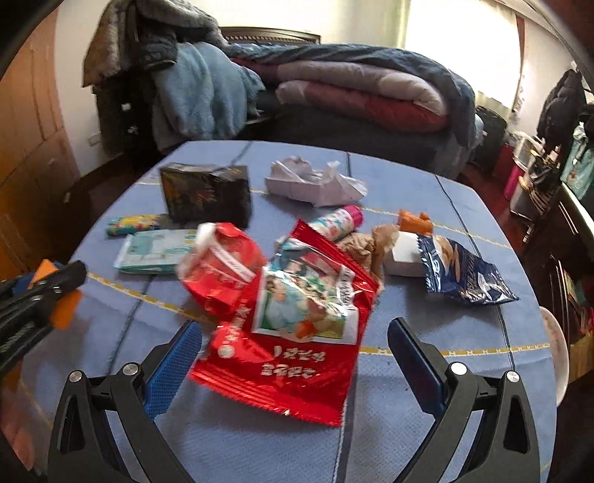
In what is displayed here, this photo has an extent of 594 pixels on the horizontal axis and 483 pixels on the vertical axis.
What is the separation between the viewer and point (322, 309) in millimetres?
112

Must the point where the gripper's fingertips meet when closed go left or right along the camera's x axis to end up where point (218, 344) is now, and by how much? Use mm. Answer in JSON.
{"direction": "left", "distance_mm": 37}

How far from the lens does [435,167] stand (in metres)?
0.469

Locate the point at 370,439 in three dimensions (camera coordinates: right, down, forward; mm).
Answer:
(46, 110, 96)

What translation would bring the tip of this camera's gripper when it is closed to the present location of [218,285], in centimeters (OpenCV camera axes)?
(-4.9, -1.8, 0.6)

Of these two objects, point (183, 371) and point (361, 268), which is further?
point (361, 268)

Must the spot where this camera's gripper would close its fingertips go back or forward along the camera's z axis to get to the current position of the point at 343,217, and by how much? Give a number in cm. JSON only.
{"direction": "forward", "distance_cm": 6.3}

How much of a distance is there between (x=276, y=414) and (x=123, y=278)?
169 millimetres

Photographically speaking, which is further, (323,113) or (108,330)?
(323,113)

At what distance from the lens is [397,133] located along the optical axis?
1.554 ft

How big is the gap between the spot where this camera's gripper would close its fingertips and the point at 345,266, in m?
0.044

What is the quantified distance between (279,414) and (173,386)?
0.067 metres

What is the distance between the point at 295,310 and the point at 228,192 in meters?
0.120

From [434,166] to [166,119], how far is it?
716 millimetres

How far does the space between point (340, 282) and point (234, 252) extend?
0.234 feet

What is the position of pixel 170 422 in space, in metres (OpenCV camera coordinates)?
(-0.076, 0.103, 0.095)

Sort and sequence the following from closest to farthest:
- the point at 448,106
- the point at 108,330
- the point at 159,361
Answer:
the point at 159,361 → the point at 108,330 → the point at 448,106

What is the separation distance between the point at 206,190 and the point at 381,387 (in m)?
0.203

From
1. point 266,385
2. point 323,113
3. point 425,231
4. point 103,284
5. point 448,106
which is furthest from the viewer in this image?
point 323,113

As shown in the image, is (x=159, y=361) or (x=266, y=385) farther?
(x=266, y=385)

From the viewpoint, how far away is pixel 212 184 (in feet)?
0.576

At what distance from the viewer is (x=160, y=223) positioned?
197 mm

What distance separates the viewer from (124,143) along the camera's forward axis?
29.54 inches

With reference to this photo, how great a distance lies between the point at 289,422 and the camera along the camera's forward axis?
105mm

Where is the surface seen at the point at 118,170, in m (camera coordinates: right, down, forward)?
(-1.445, -0.696, 1.348)

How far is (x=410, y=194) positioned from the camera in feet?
0.898

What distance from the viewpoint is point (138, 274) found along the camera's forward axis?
0.165 m
